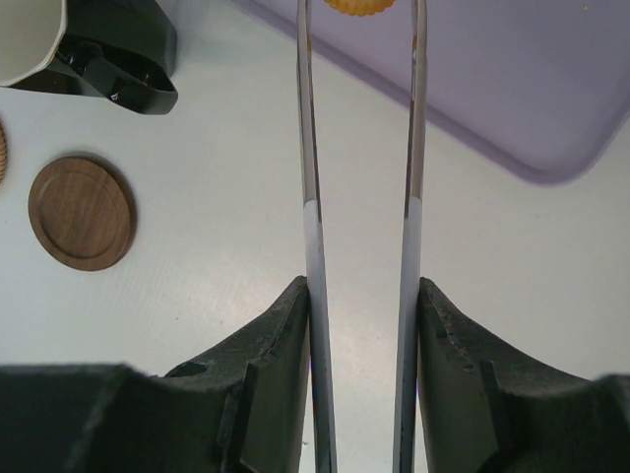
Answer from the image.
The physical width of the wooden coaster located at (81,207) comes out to 9.0 centimeters.
